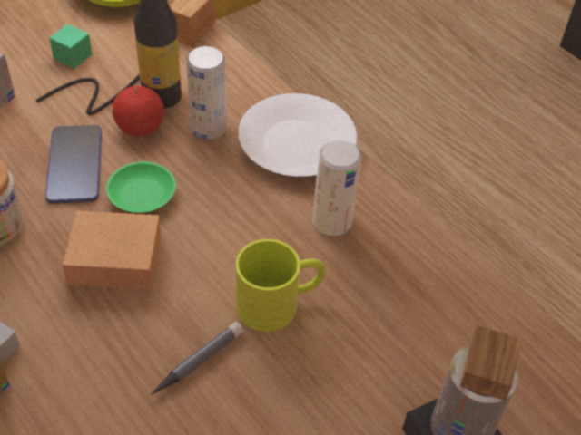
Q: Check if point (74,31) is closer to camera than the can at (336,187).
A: No
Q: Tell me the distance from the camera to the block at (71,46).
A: Roughly 133.0 centimeters from the viewpoint.
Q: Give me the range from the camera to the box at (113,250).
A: Roughly 108.1 centimeters from the viewpoint.
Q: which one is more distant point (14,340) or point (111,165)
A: Point (111,165), I'd say.
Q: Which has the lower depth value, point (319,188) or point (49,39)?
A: Point (319,188) is closest.
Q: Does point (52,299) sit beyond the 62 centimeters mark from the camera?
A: Yes
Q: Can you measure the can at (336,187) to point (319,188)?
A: Close to 3.1 centimeters.
